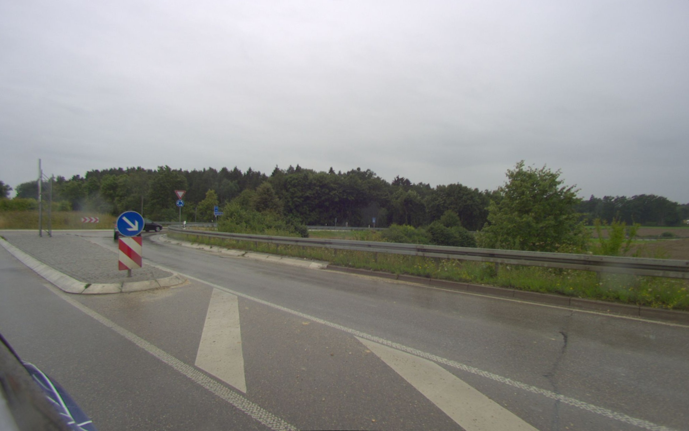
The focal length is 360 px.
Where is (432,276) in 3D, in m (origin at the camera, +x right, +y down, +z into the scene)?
(2.35, 1.50, 8.97)

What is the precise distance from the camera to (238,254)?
17.0m

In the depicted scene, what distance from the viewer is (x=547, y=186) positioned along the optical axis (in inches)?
478

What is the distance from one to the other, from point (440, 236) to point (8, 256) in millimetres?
58834

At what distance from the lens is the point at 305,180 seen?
79812 millimetres

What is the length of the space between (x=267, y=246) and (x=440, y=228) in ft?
173

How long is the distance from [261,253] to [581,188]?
12736mm

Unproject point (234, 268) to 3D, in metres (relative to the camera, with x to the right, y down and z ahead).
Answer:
(-3.54, 1.79, 12.10)

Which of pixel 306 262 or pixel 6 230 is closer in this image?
pixel 306 262

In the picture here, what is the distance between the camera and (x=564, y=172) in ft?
40.9

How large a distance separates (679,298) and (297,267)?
9929 millimetres

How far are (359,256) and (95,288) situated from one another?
7.52m

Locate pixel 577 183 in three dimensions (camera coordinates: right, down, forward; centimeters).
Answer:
(806, -100, 1213)

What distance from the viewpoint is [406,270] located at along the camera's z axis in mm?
9868

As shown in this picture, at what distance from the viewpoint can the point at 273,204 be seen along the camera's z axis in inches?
1762

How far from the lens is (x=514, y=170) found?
13.0 metres

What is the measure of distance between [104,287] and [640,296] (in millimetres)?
10686

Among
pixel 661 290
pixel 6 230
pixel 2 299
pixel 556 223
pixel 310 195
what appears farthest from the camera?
pixel 310 195

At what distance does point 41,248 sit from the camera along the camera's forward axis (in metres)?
17.5

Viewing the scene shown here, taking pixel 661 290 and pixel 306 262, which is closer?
pixel 661 290

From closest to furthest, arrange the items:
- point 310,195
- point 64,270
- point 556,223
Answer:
1. point 64,270
2. point 556,223
3. point 310,195

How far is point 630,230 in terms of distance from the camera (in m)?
8.72
